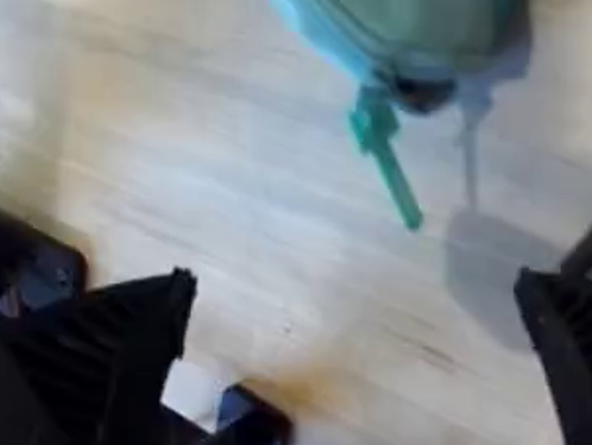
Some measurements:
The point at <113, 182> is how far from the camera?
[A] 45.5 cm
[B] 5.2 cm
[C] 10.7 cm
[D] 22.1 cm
[A] 45.5 cm
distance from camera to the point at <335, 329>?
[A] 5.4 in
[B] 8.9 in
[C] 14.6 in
[C] 14.6 in
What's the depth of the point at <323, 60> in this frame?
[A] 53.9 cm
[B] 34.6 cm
[B] 34.6 cm
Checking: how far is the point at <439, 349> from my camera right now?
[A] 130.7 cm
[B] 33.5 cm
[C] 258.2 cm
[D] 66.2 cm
[B] 33.5 cm
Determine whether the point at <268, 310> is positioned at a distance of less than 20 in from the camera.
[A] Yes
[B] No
[A] Yes
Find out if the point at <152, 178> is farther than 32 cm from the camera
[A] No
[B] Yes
[B] Yes
